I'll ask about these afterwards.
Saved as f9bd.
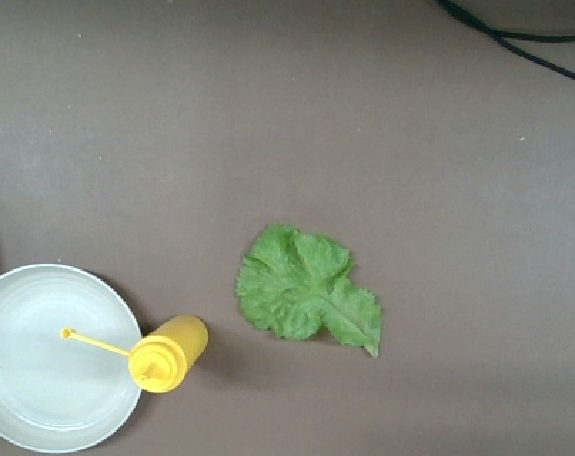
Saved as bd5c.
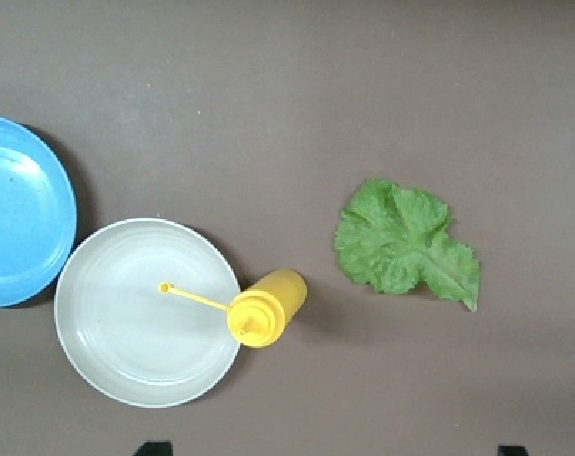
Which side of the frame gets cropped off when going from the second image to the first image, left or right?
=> left
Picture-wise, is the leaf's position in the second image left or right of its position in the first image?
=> right
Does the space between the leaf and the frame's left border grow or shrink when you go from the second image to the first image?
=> shrink
